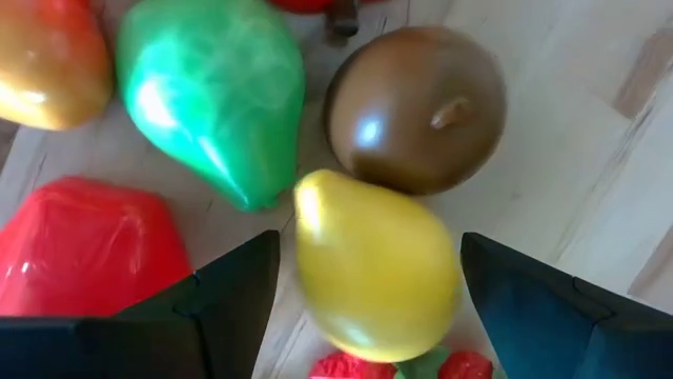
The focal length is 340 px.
[request] Would moving right or moving left take the gripper toward the green fruit seen at (216, 95)?
(A) left
(B) right
[reply] A
[request] Given that the yellow pear-shaped fruit seen at (373, 263) won't move, must the green fruit seen at (216, 95) go left or right to reach it?
(A) right
(B) left
[reply] A
[request] As seen in the frame, should the yellow pear-shaped fruit seen at (373, 263) be carried up or down to reach the green fruit seen at (216, 95)?
(A) down
(B) up
[reply] B
